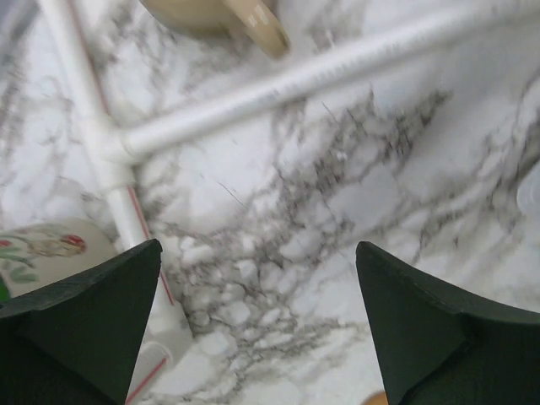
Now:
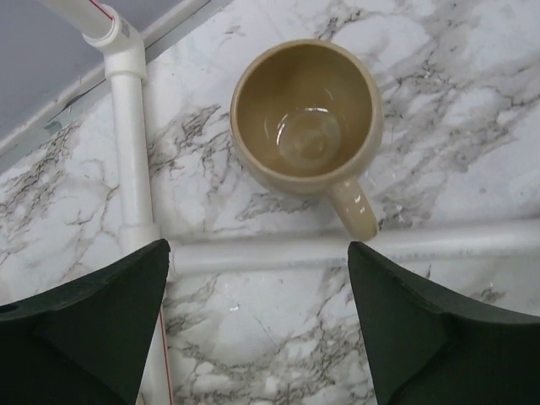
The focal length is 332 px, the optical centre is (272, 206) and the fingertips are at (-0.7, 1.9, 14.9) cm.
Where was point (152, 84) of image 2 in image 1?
out of view
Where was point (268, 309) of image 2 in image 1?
[229, 172]
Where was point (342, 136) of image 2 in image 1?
out of view
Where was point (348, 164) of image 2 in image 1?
out of view
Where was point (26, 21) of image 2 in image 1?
out of view
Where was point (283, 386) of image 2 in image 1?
[258, 242]
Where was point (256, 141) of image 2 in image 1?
out of view
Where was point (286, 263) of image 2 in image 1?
[229, 113]
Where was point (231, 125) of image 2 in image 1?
out of view
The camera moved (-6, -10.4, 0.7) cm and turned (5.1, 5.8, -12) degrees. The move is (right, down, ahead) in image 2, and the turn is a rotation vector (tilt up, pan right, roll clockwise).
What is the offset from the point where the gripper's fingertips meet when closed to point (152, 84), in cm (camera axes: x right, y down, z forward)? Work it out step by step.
In image 1: out of view, so can't triangulate
Depth ≈ 30.1 cm
Right of the camera ≈ -11.0 cm
Down from the camera ≈ -11.2 cm
From the fingertips = (right, down, depth) - fingertips = (-11.0, -11.2, 30.1) - (-0.7, 1.9, 14.9) = (-10.3, -13.1, 15.2) cm
Between the fingers? no
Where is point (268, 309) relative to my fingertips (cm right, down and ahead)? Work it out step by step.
In image 1: (229, 172)
Lens distortion: small
With the camera's turn undone = (229, 172) rotated by (-5.1, -5.8, 12) degrees = (200, 189)
Shift in y = 189 - 309 = -120 px
Pixels from centre = 189 - 206 = -17 px
Depth = (focal length * move down - pixels from centre * move ahead) / shift = (332 * (-10.4) - (-17) * 0.7) / (-120) = (-3452.8 - (-11.9)) / (-120) = -3440.9 / (-120) = 28.7 cm
Right of the camera = (x - centre x) * depth / focal length = (268 - 272) * 28.7 / 332 = -0.3 cm
Down from the camera = (y - centre y) * depth / focal length = (309 - 206) * 28.7 / 332 = 8.9 cm
From the fingertips = (right, down, depth) - fingertips = (-0.3, 8.9, 28.7) - (-0.7, 1.9, 14.9) = (0.4, 7.0, 13.8) cm
Between the fingers? no
